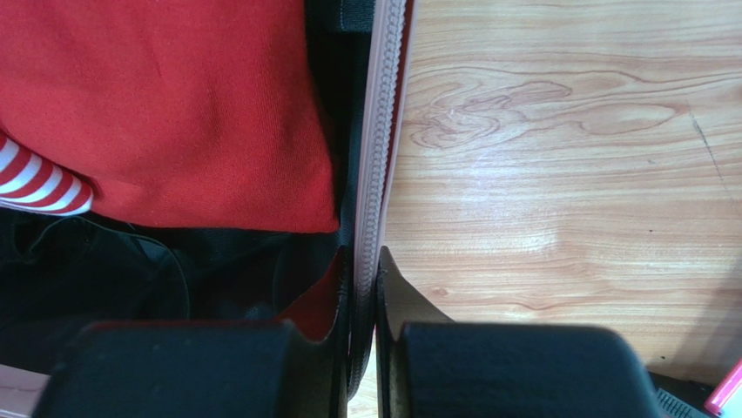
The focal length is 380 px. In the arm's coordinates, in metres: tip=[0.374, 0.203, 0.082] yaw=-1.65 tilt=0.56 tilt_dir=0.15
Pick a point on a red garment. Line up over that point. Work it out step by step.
Red garment: pixel (174, 104)
Spot straight below the gripper: (383, 195)
Offset right in the picture ~ -0.070 m
Offset up in the picture ~ 0.057 m
Picture right, in the arm's axes = (cos(yaw), sin(yaw)) = (cos(-1.65), sin(-1.65)) = (-0.079, -0.997)
Picture up, in the arm's axes = (-sin(yaw), cos(yaw)) = (0.997, -0.079)
Move = offset right * picture right + offset up * picture up = -0.070 * (-0.079, -0.997) + 0.057 * (0.997, -0.079) = (0.062, 0.065) m
Goal = tip + move = (0.374, 0.203) + (0.062, 0.065) = (0.436, 0.268) m
Length of the move = sqrt(0.062**2 + 0.065**2) = 0.090 m
Lined up to begin with (within 0.02 m)? 0.090 >= 0.02, so no
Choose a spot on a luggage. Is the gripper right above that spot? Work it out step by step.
Luggage: pixel (381, 139)
Spot straight below the gripper: (383, 195)
Offset right in the picture ~ 0.011 m
Offset up in the picture ~ 0.051 m
Picture right, in the arm's axes = (cos(yaw), sin(yaw)) = (cos(-1.65), sin(-1.65)) = (-0.079, -0.997)
Picture up, in the arm's axes = (-sin(yaw), cos(yaw)) = (0.997, -0.079)
Move = offset right * picture right + offset up * picture up = 0.011 * (-0.079, -0.997) + 0.051 * (0.997, -0.079) = (0.050, -0.015) m
Goal = tip + move = (0.374, 0.203) + (0.050, -0.015) = (0.424, 0.188) m
Length of the move = sqrt(0.050**2 + (-0.015)**2) = 0.052 m
Lined up (within 0.02 m)? 0.052 >= 0.02, so no
